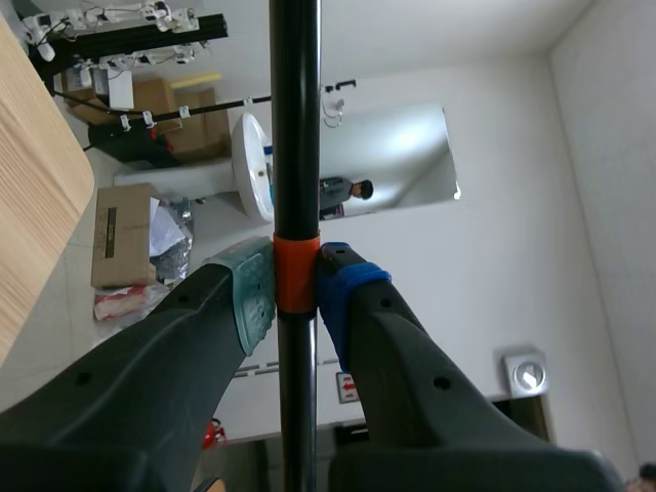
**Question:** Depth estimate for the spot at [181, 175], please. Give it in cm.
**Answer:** 219.2 cm

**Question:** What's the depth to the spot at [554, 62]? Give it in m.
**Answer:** 2.348 m

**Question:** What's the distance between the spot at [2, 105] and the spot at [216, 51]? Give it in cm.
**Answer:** 179.8 cm

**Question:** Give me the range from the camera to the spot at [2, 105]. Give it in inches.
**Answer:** 14.5 in

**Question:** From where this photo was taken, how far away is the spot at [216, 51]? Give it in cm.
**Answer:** 195.1 cm

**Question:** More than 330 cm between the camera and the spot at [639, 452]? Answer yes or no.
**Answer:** no

